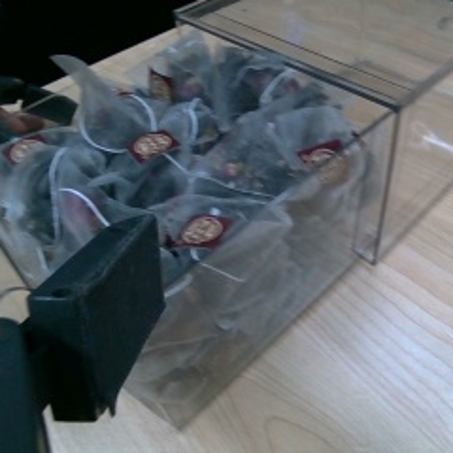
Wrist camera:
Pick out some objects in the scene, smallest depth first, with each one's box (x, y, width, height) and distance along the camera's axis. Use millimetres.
- tea bag: [149, 194, 115, 93], 162 mm
- tea bag: [191, 111, 111, 87], 169 mm
- tea bag: [91, 155, 98, 53], 177 mm
- tea bag: [274, 106, 96, 115], 179 mm
- tea bag: [159, 98, 60, 57], 194 mm
- tea bag: [213, 45, 89, 85], 201 mm
- tea bag: [130, 30, 83, 74], 215 mm

